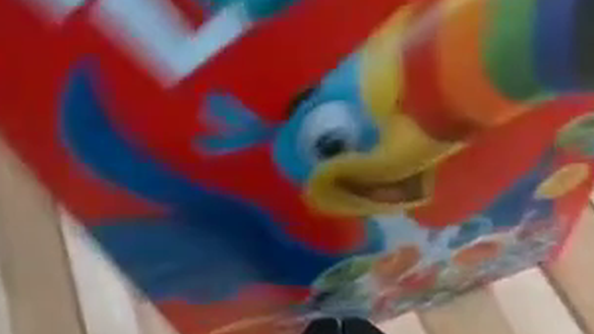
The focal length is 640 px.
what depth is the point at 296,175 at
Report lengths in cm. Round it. Around 8 centimetres
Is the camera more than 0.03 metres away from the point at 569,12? Yes
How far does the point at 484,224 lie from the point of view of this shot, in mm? Around 102 millimetres
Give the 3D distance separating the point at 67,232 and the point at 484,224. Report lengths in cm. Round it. Around 10 centimetres
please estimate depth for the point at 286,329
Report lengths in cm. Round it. Around 11 centimetres
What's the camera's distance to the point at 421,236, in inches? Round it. Around 4 inches
